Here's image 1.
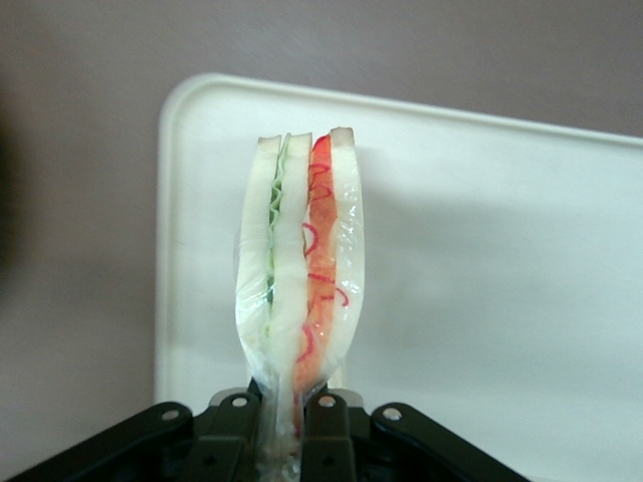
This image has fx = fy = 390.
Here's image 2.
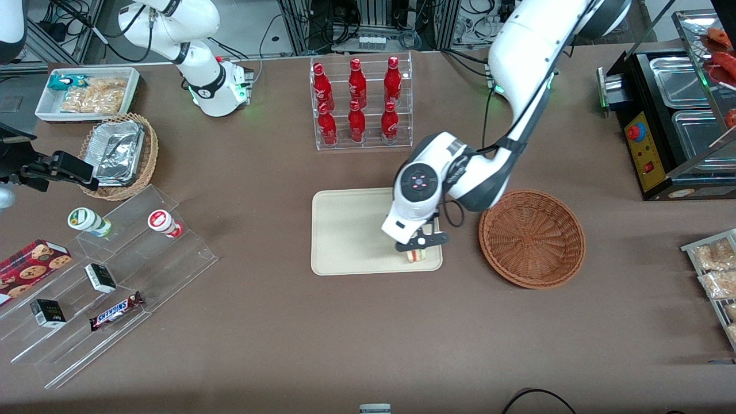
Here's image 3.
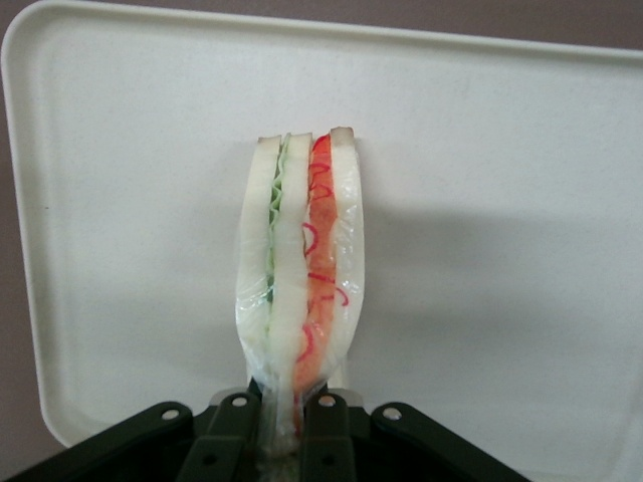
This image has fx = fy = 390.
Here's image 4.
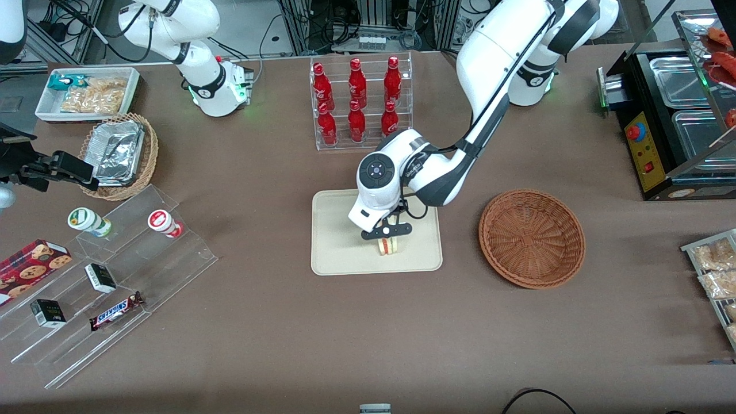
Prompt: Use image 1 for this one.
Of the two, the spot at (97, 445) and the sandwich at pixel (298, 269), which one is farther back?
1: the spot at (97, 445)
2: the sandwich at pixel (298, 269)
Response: 2

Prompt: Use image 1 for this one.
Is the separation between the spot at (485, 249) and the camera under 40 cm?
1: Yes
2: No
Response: 1

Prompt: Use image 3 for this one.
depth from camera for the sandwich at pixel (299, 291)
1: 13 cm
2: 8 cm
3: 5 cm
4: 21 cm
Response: 1

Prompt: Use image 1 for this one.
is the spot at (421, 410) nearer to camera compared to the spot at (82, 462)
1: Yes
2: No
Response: 2

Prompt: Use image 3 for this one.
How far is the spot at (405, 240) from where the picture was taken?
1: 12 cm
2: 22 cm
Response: 2

